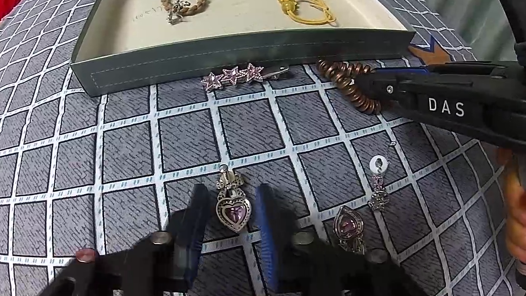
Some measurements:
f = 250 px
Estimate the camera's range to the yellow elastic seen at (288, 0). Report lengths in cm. The yellow elastic seen at (288, 0) has a depth from the camera of 22.4cm.
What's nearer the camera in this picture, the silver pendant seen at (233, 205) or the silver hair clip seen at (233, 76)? For the silver pendant seen at (233, 205) versus the silver hair clip seen at (233, 76), closer to the camera is the silver pendant.
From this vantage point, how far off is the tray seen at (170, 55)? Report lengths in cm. The z-distance from the camera to the tray seen at (170, 55) is 15.4cm.
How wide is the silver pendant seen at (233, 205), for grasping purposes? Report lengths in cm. Width-wise, the silver pendant seen at (233, 205) comes in at 1.6cm.
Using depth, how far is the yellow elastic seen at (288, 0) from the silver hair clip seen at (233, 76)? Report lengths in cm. As the crow flies, the yellow elastic seen at (288, 0) to the silver hair clip seen at (233, 76) is 12.3cm.
